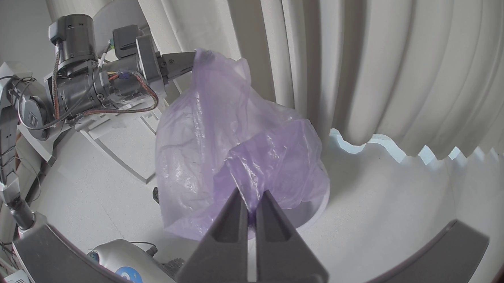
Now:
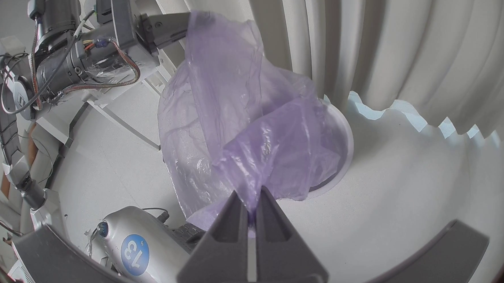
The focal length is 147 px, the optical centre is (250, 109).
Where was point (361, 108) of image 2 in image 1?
[342, 143]
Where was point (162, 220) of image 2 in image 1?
[151, 254]
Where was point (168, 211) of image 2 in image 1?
[156, 246]
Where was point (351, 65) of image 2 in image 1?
[329, 110]
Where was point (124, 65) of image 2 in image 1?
moved
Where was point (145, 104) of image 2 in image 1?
[134, 134]
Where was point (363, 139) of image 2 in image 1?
[344, 174]
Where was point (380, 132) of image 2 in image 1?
[360, 167]
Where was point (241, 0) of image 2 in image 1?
[232, 53]
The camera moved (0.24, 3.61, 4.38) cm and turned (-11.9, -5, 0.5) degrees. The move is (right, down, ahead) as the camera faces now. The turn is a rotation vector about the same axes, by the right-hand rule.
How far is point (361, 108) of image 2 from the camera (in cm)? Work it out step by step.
In image 1: (342, 143)
Lens distortion: too large to triangulate
Depth ≈ 53.0 cm
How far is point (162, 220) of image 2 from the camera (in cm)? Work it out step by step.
In image 1: (151, 254)
Lens distortion: too large to triangulate
Depth ≈ 35.6 cm
